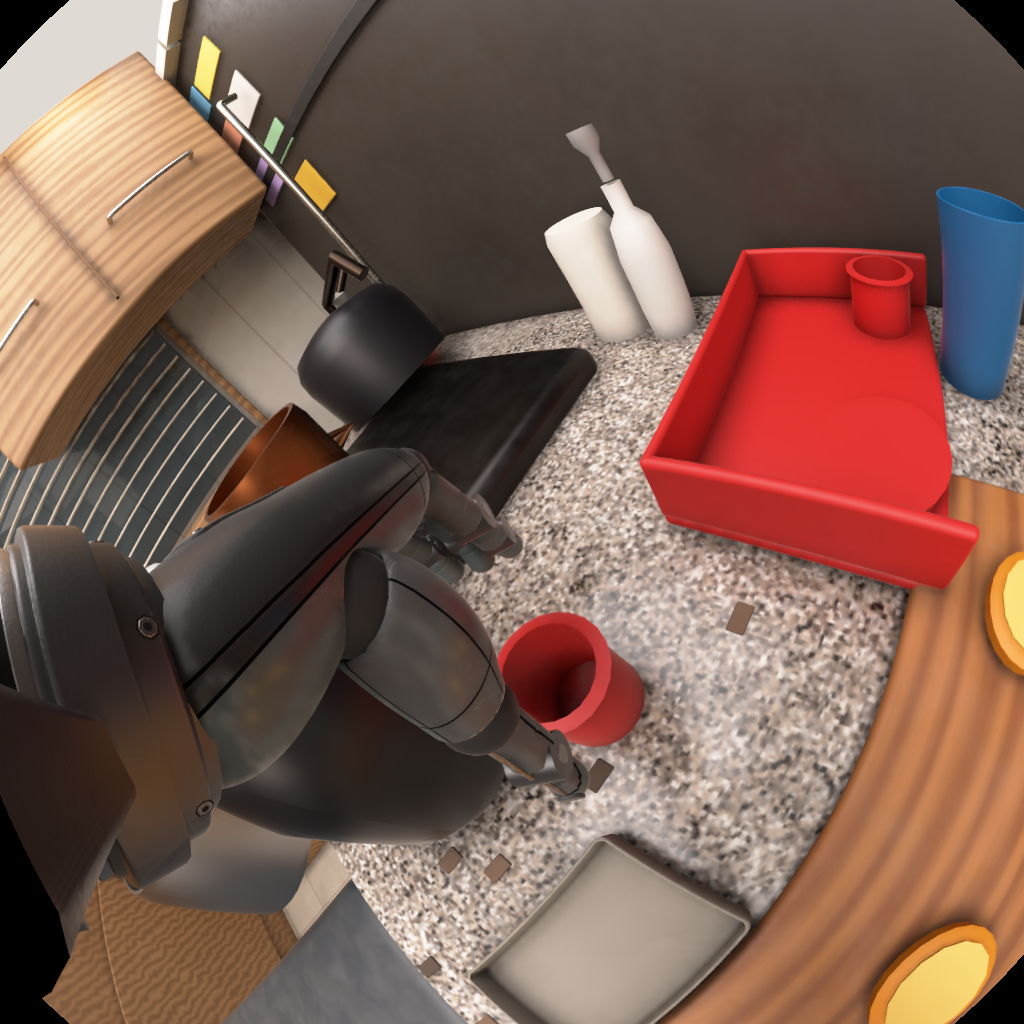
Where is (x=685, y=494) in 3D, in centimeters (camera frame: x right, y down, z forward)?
(13.6, -1.4, 29.9)

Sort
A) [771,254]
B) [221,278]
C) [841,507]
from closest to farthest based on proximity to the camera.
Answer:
[841,507]
[771,254]
[221,278]

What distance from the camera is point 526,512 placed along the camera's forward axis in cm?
48.3

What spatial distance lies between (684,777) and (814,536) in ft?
0.640

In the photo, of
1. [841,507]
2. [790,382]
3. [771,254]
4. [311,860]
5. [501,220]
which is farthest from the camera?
[311,860]

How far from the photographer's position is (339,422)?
59.26 inches

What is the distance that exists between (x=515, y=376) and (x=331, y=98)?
758 millimetres

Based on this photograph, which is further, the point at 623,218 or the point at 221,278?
the point at 221,278

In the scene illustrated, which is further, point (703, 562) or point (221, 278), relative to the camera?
point (221, 278)

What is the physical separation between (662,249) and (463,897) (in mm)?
739

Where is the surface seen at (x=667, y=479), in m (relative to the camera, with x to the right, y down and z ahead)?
(0.120, -0.025, 0.298)

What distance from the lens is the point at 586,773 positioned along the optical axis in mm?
142

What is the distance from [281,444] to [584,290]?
51.2 centimetres

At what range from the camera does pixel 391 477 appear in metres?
0.114

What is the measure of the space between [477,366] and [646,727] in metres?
0.639

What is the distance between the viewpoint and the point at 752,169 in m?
0.325

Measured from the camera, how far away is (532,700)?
0.280 m

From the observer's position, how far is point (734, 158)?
327 mm

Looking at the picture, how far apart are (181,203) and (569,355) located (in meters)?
1.130

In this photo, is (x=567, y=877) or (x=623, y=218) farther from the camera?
(x=623, y=218)

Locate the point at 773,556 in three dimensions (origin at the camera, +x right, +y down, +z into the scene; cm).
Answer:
(21.7, 3.7, 29.0)

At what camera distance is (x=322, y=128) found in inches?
21.70

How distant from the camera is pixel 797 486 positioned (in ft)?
0.711
